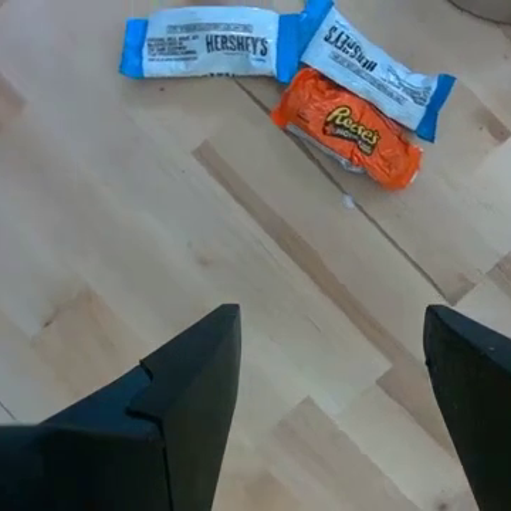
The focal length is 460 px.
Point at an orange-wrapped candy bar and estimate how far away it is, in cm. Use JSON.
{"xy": [321, 112], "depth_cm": 22.7}
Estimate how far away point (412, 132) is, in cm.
24.1
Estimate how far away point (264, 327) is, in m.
0.244
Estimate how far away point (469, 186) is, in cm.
24.4
